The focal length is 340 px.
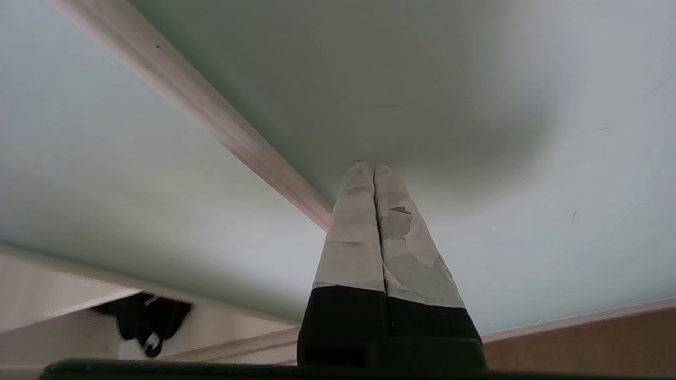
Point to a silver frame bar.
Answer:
[210,115]

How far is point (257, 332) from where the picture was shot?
835 mm

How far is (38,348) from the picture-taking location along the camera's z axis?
2.621 feet

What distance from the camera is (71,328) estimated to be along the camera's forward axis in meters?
0.87

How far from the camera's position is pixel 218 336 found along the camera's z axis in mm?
863

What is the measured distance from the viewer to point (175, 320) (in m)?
0.89

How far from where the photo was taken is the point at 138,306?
2.922 feet

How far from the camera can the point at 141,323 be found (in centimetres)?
86.6

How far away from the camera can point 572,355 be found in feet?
2.23
